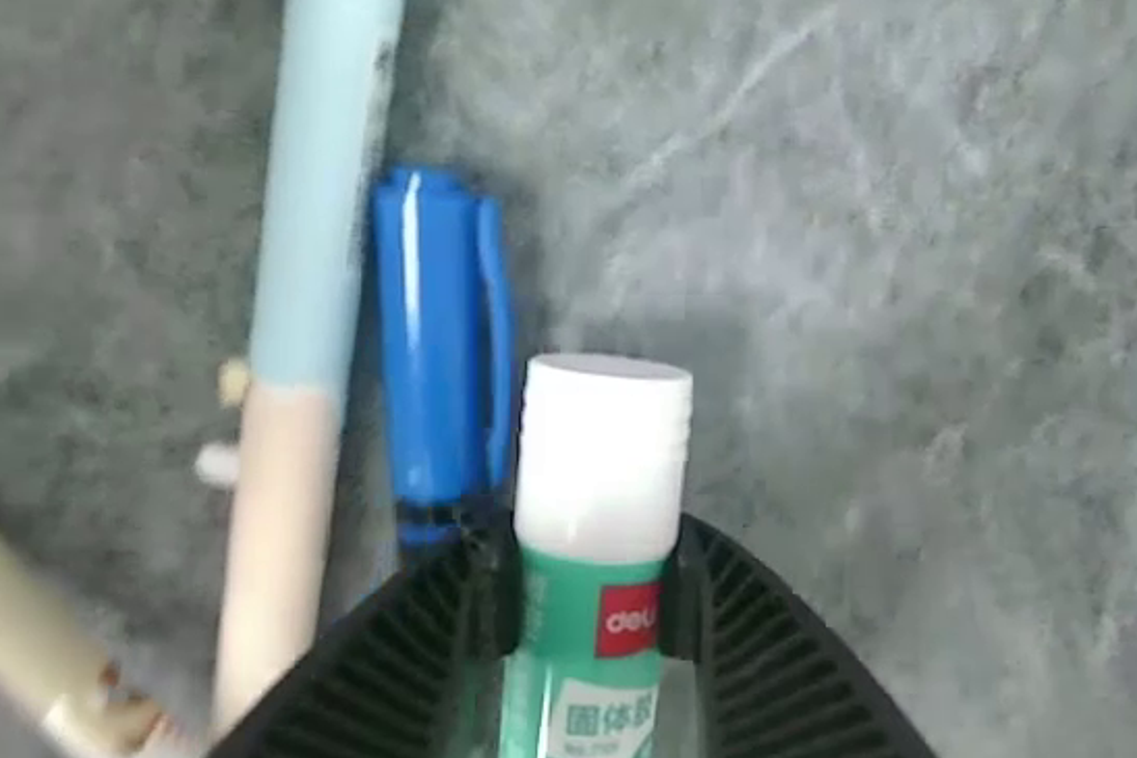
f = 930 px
What is the longest dimension of the blue pen at (449, 331)? Answer in a sentence.

I'd guess 0.042 m.

Looking at the blue pen at (449, 331), how wide is it? Answer in a sentence.

I'd estimate 0.016 m.

Please compute the straight-line distance between the blue pen at (449, 331) and the green-and-white glue stick at (606, 420). Tell me briefly.

roughly 0.023 m

What's the depth of the green-and-white glue stick at (606, 420) in this frame? Answer in a sentence.

I'd estimate 0.113 m.

